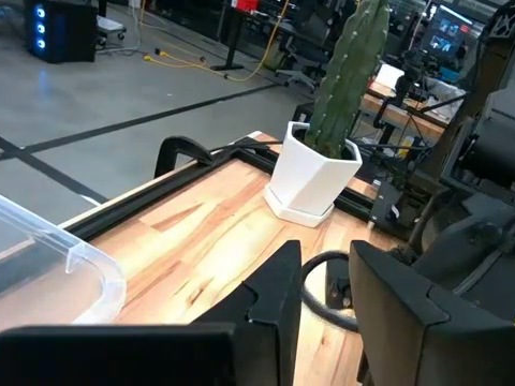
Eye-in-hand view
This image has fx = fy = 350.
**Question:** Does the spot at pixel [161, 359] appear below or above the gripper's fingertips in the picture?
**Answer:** below

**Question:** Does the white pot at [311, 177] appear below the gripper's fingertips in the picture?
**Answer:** no

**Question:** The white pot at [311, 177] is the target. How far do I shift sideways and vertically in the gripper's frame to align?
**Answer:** right: 0.9 cm and down: 10.4 cm

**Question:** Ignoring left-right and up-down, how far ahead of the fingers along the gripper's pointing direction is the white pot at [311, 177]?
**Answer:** 43.0 cm

